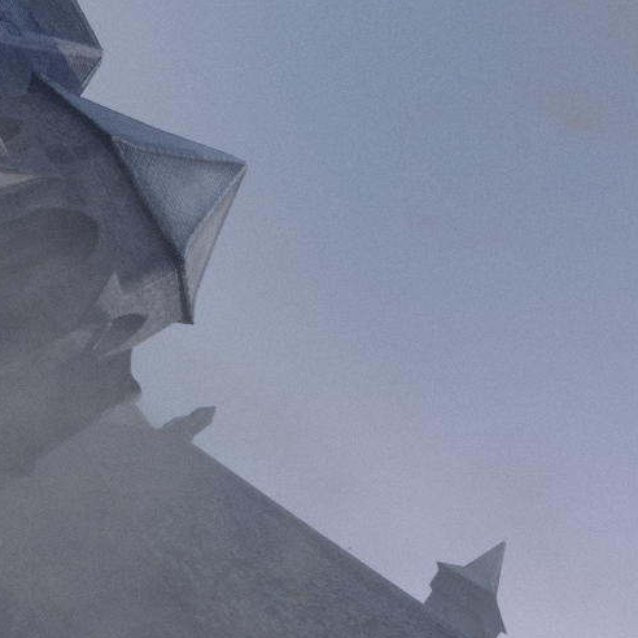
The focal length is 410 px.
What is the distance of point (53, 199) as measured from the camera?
29.1 feet

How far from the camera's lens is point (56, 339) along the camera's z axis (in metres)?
8.16

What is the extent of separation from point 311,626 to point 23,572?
28.9 feet

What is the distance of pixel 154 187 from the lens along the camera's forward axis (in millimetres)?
10354

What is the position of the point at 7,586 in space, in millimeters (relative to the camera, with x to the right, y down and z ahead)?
(-7851, 6792, 10341)

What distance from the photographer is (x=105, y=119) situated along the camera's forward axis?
10.6 m

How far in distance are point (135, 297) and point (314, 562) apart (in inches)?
582

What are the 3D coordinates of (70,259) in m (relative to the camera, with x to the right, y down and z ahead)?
(-5.31, -1.22, 9.32)

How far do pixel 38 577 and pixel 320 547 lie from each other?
40.1 feet

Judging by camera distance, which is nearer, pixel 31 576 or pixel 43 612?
pixel 43 612

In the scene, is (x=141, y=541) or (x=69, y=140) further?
(x=141, y=541)

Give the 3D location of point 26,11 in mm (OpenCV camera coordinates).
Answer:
(-8645, -9062, 13569)

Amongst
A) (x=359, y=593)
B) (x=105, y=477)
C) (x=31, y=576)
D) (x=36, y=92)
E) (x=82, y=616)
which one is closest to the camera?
(x=36, y=92)

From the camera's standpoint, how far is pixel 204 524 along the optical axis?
19540mm

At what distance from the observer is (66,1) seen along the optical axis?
51.3 ft

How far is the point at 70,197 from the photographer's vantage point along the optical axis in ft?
29.7

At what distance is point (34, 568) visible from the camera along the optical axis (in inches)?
480

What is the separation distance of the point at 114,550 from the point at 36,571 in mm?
5225

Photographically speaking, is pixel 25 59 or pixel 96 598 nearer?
pixel 25 59

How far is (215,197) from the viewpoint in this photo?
41.3 ft

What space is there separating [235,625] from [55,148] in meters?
13.5

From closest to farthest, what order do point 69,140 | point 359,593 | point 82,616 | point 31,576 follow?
1. point 69,140
2. point 31,576
3. point 82,616
4. point 359,593

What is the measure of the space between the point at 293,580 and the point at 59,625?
804cm
